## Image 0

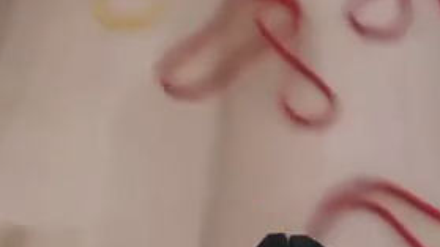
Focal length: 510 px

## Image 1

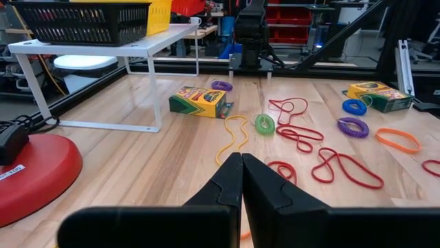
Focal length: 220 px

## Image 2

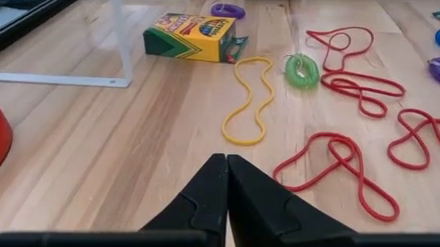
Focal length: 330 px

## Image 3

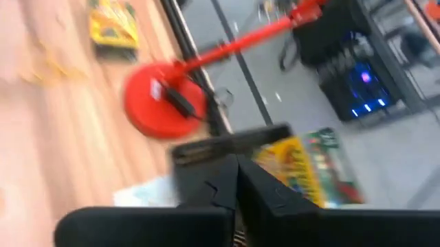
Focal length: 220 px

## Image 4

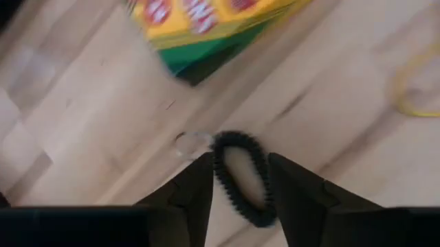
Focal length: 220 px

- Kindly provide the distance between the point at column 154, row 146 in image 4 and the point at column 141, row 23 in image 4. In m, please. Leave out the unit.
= 0.075
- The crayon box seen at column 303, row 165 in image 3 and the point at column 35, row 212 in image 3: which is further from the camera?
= point at column 35, row 212 in image 3
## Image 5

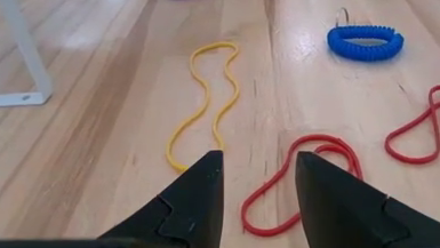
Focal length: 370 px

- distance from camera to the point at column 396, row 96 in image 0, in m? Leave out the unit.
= 0.212
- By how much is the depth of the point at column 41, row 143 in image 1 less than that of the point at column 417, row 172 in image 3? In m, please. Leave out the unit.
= 2.228
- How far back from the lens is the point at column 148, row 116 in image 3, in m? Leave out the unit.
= 0.360
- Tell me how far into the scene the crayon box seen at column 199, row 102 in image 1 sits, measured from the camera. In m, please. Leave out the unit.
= 0.416
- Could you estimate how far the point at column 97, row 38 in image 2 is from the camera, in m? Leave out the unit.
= 0.440
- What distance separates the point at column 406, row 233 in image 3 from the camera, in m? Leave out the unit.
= 0.036
